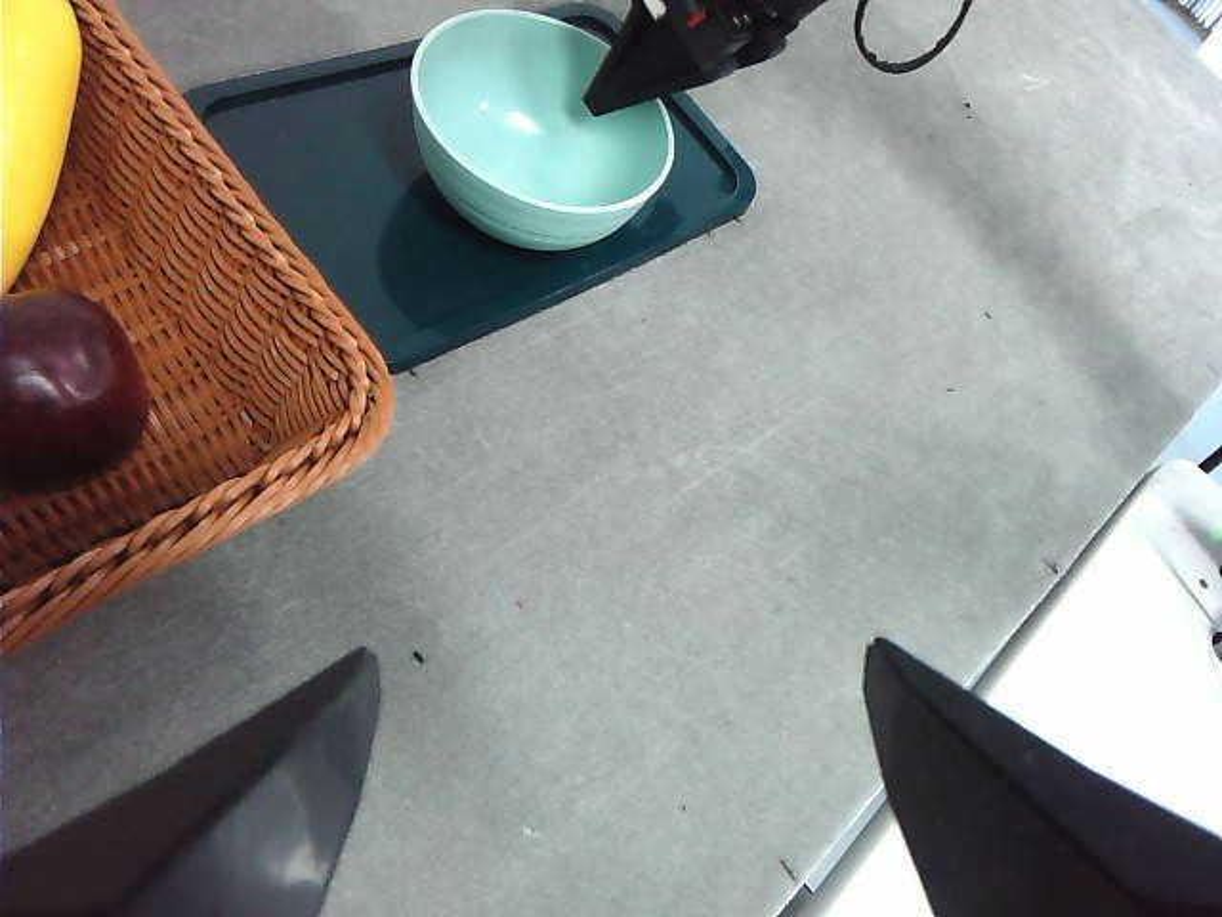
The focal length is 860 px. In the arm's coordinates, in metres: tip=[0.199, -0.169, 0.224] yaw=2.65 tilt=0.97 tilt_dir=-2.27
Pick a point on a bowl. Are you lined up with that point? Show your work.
Bowl: pixel (535, 125)
Going straight down, the gripper lands at: (450, 877)
Offset right in the image ≈ 0.001 m
Offset up in the image ≈ 0.346 m
Image right, in the arm's axes = (cos(yaw), sin(yaw)) = (cos(2.65), sin(2.65)) = (-0.882, 0.472)
Image up, in the arm's axes = (-sin(yaw), cos(yaw)) = (-0.472, -0.882)
Move = offset right × image right + offset up × image up = 0.001 × (-0.882, 0.472) + 0.346 × (-0.472, -0.882) = (-0.164, -0.305) m
Target = tip + move = (0.199, -0.169) + (-0.164, -0.305) = (0.035, -0.474) m
Distance to move = √((-0.164)² + (-0.305)²) = 0.346 m
Lined up (within 0.02 m)? 0.346 ≥ 0.02, so no
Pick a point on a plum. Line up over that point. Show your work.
Plum: pixel (67, 388)
Going straight down, the gripper lands at: (450, 877)
Offset right in the image ≈ -0.133 m
Offset up in the image ≈ 0.113 m
Image right, in the arm's axes = (cos(yaw), sin(yaw)) = (cos(2.65), sin(2.65)) = (-0.882, 0.472)
Image up, in the arm's axes = (-sin(yaw), cos(yaw)) = (-0.472, -0.882)
Move = offset right × image right + offset up × image up = -0.133 × (-0.882, 0.472) + 0.113 × (-0.472, -0.882) = (0.064, -0.162) m
Target = tip + move = (0.199, -0.169) + (0.064, -0.162) = (0.263, -0.331) m
Distance to move = √(0.064² + (-0.162)²) = 0.174 m
Lined up before moving (within 0.02 m)? 0.174 ≥ 0.02, so no
